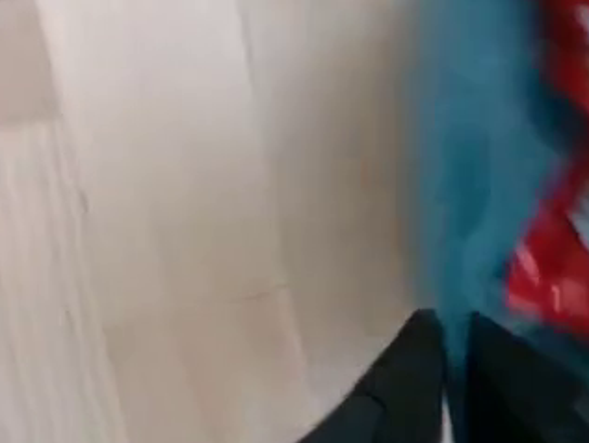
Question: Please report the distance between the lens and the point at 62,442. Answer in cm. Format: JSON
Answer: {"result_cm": 15.6}

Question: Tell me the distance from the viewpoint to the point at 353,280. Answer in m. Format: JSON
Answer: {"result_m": 0.163}

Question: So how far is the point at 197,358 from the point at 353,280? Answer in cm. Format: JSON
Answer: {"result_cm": 4.5}

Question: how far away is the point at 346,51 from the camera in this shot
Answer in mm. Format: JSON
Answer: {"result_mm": 161}

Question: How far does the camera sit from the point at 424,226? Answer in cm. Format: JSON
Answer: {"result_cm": 16.3}

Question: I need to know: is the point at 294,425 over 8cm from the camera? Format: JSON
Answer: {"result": true}

